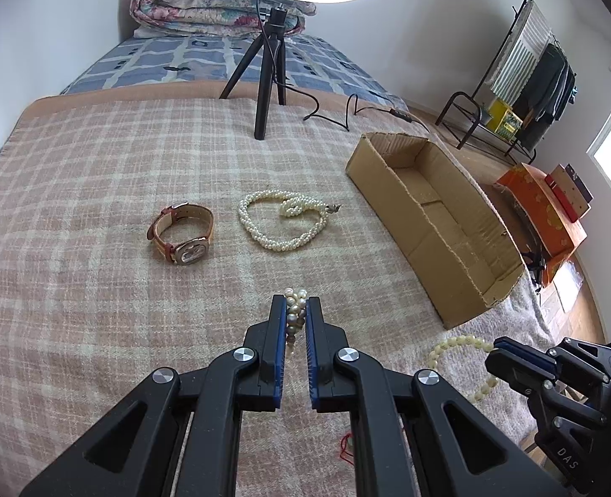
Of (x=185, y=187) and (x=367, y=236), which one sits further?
(x=367, y=236)

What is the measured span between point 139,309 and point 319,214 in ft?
0.691

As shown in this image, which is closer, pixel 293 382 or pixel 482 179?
pixel 293 382

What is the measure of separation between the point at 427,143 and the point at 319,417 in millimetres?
416

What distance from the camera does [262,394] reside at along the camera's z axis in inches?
2.64

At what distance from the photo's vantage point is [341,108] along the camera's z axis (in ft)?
1.600

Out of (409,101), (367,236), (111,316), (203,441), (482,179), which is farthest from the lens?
(409,101)

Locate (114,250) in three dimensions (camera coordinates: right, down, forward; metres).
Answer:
(-0.172, 0.004, 0.190)

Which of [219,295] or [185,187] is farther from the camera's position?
[185,187]

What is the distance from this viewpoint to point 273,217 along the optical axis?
0.887 ft

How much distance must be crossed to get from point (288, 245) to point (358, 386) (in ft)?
0.617

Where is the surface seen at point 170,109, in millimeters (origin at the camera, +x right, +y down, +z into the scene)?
(-213, -218, 329)

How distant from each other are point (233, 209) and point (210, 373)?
0.692 ft

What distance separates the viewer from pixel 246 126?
35.5cm

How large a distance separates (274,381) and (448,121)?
8.296 feet

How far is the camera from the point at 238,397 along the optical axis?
6.7cm

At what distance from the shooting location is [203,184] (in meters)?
0.266

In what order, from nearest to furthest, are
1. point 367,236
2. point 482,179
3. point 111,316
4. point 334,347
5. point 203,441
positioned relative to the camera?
point 203,441 → point 334,347 → point 111,316 → point 367,236 → point 482,179

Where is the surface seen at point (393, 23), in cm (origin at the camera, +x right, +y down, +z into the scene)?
(61.3, -147.3, 116.7)

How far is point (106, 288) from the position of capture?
17.1 centimetres

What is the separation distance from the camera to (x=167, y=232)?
0.727 ft

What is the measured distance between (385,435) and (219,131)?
379 mm

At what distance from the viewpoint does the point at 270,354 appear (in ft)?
0.265
